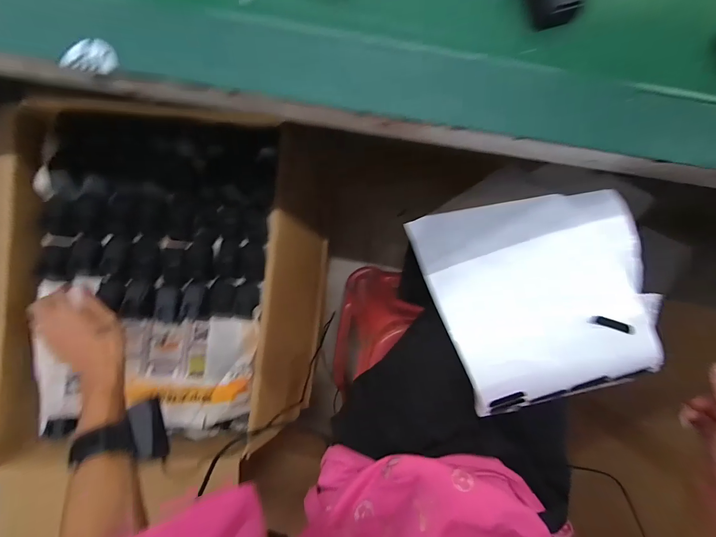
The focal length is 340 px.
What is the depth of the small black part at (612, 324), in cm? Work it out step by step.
Edge pixels: (594, 319), (632, 330)
Physical size: about 3.6 cm
Size in pixels = sqrt((632 - 594)^2 + (330 - 319)^2) = 40 px
Depth = focal length * physical size / size in pixels = 340 * 3.6 / 40 = 30.6 cm
